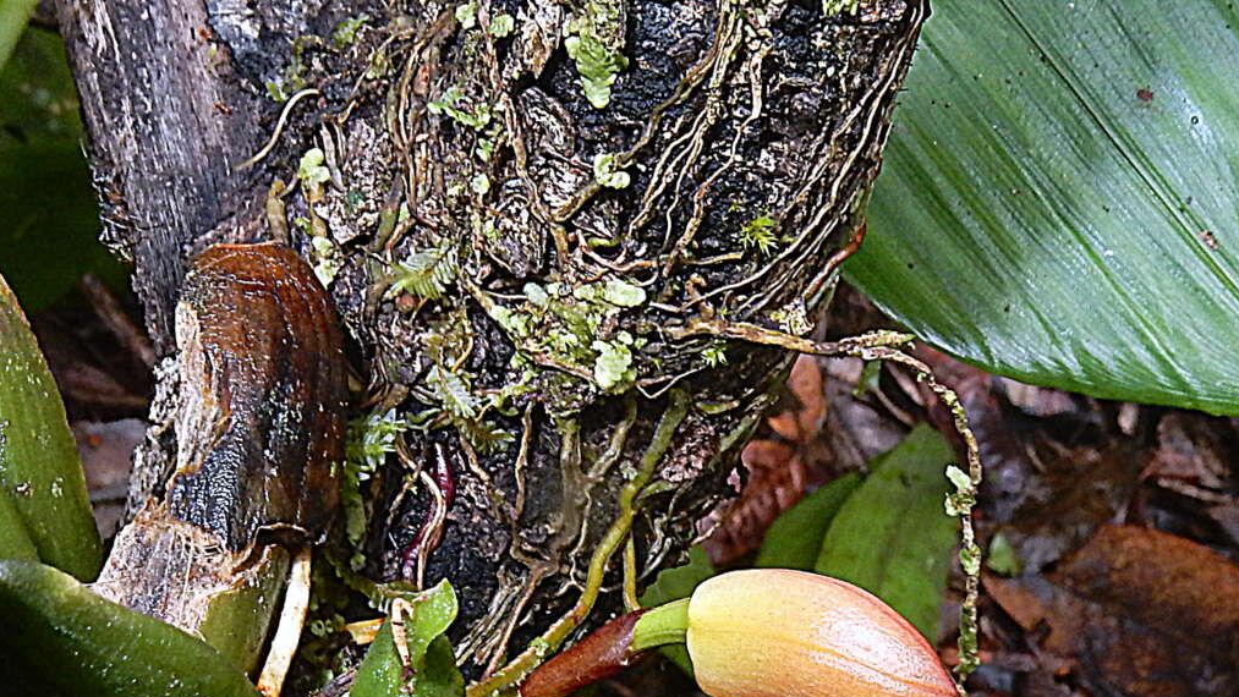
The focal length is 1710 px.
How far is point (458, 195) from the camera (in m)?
0.273
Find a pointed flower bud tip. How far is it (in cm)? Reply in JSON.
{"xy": [815, 648], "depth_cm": 23.6}
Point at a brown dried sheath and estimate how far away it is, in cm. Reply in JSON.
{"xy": [235, 449], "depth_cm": 27.4}
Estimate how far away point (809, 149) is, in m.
0.261
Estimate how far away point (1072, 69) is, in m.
0.344
